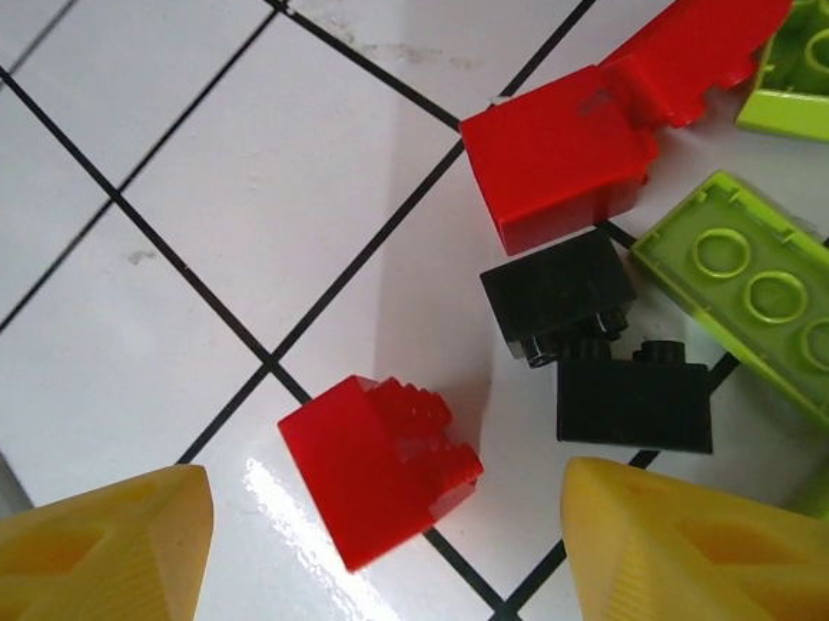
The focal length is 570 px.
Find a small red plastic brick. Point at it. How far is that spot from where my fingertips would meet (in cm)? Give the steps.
Where the fingertips would meet: at (382, 492), depth ≈ 9.3 cm
Small red plastic brick: at (378, 471), depth ≈ 10.6 cm
Ahead = object depth - fingertip depth = 10.6 - 9.3 = 1.3 cm
Right of the fingertips ≈ -0.1 cm
Down from the fingertips ≈ 0.1 cm
Total distance = sqrt(ahead^2 + right^2 + down^2) = sqrt(1.3^2 + (-0.1)^2 + 0.1^2) = 1.3 cm
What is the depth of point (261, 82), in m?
0.217
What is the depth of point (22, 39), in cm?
26.6
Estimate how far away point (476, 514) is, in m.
0.156
